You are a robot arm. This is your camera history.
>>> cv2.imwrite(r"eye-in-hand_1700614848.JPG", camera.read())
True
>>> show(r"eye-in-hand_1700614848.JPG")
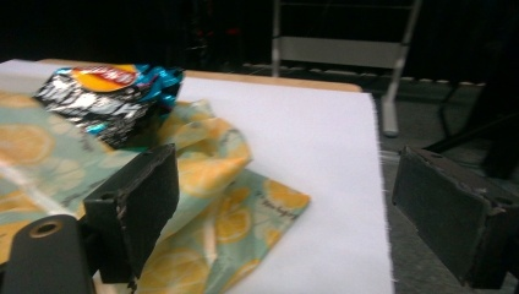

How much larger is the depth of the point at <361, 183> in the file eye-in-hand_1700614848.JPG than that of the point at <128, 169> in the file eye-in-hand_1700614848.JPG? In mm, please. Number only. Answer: 199
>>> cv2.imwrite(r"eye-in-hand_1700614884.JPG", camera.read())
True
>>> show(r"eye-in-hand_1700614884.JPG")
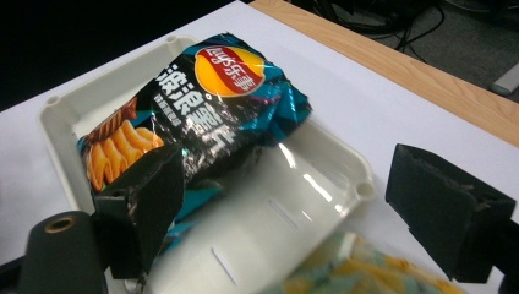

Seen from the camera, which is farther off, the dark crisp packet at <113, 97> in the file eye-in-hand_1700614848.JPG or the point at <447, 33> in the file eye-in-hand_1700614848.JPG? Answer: point at <447, 33> in the file eye-in-hand_1700614848.JPG
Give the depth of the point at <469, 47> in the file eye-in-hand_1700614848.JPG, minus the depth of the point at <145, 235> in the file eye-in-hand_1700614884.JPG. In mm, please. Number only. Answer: 1694
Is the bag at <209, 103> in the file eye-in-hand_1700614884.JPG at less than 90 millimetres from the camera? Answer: No.
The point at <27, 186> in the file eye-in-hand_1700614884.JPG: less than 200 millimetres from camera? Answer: No.
